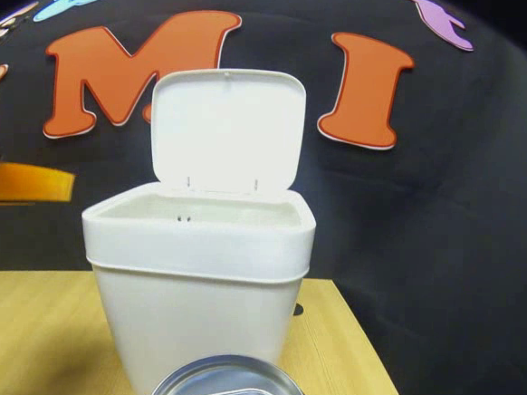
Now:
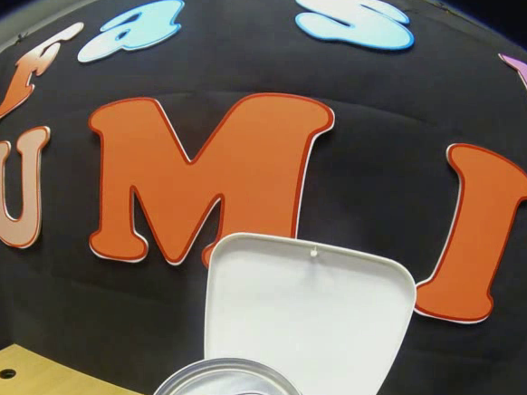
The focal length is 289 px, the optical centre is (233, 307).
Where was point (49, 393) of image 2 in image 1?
[12, 294]
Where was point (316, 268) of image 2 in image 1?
[230, 84]
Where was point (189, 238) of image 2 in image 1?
[131, 103]
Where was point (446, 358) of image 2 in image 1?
[364, 180]
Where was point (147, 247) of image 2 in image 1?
[95, 118]
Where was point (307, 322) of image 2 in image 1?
[230, 121]
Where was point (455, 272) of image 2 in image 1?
[353, 108]
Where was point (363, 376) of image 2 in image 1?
[279, 158]
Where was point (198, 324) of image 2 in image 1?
[142, 176]
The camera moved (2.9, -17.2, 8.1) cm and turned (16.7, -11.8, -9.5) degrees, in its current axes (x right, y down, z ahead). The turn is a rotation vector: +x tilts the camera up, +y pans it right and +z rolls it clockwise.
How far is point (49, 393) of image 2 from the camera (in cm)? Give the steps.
In image 1: (12, 294)
Lens distortion: too large to triangulate
Depth ≈ 56.0 cm
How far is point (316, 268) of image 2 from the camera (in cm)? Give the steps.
In image 1: (230, 84)
Lens distortion: too large to triangulate
Depth ≈ 23.3 cm
